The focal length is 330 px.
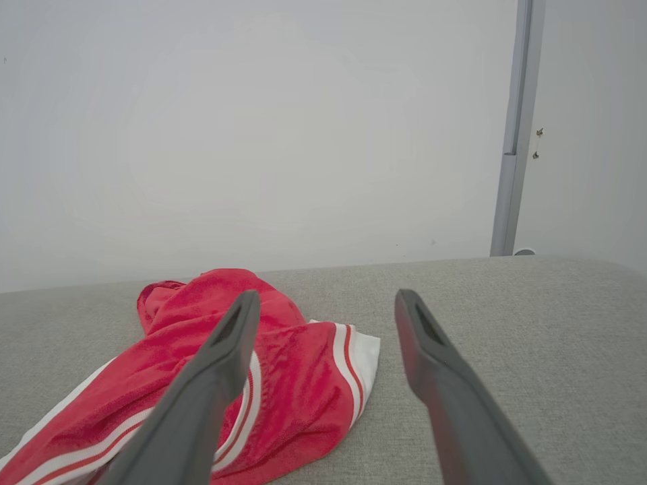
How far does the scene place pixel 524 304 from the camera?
0.33m

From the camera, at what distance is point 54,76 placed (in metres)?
0.48

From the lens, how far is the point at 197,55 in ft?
1.55

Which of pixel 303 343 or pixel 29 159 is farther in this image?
pixel 29 159

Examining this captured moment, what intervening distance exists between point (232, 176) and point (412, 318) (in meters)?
0.50

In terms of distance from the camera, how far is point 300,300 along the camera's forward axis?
1.205 ft

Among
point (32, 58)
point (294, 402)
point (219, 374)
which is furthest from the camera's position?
point (32, 58)

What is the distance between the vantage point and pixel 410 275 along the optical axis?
1.291 feet

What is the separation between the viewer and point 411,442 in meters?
0.21

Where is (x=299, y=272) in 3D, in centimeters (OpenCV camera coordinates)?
(-3.2, 3.9, 43.2)

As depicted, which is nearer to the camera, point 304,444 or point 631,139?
point 304,444

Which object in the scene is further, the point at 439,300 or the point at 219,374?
the point at 439,300

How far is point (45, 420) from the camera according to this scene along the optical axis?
0.836ft

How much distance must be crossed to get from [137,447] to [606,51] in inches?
27.90

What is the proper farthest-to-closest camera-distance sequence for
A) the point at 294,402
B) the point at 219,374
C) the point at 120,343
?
1. the point at 120,343
2. the point at 294,402
3. the point at 219,374

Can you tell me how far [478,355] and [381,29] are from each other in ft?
1.43

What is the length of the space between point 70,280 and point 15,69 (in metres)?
0.37

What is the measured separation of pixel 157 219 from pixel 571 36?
28.02 inches

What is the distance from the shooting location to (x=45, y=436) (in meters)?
0.18

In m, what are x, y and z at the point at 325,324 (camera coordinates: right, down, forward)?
(0.001, 0.057, 0.232)

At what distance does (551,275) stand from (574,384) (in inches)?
6.55

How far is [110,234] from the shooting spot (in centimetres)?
58.3

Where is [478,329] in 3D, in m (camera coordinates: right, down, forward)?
(0.137, 0.077, 0.297)
